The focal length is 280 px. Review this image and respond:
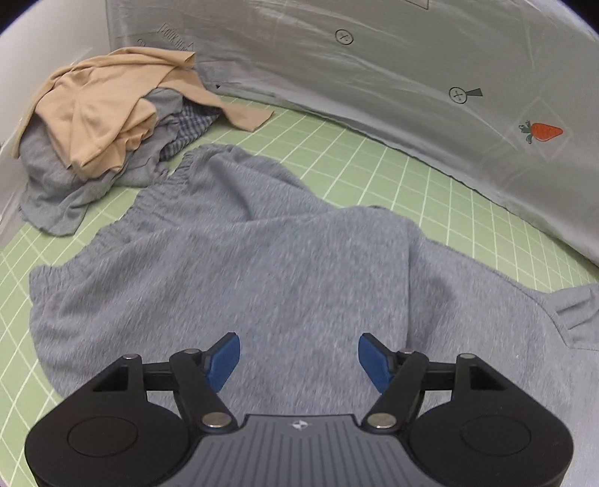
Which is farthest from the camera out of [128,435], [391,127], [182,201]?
[391,127]

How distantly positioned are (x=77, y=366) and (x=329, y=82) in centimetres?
51.1

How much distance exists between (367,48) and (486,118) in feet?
0.677

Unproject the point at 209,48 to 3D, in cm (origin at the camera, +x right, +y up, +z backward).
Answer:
(-18.9, 47.6, -42.6)

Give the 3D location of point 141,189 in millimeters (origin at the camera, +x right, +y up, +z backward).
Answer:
(-195, 105, -299)

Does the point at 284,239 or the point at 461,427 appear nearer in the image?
the point at 461,427

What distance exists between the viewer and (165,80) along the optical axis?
335 mm

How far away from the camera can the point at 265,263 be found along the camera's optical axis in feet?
0.769

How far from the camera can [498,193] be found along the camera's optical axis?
0.361 metres

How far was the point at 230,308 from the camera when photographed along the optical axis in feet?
0.696

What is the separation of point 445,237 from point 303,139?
0.812ft

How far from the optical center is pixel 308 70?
0.385m

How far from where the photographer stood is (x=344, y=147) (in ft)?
1.267

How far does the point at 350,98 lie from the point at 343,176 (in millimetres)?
178

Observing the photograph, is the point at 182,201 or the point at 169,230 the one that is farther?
the point at 182,201

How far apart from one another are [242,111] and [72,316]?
1.318ft

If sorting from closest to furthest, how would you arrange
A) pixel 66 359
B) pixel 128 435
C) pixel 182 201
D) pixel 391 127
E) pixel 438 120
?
1. pixel 128 435
2. pixel 66 359
3. pixel 182 201
4. pixel 438 120
5. pixel 391 127

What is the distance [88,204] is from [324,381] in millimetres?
346

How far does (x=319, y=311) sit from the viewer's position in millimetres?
213

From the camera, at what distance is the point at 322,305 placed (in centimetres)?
21.5

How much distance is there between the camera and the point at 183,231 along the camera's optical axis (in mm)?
236

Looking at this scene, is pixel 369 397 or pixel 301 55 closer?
pixel 369 397

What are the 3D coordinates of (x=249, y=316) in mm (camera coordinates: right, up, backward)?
(-37, -32, -210)
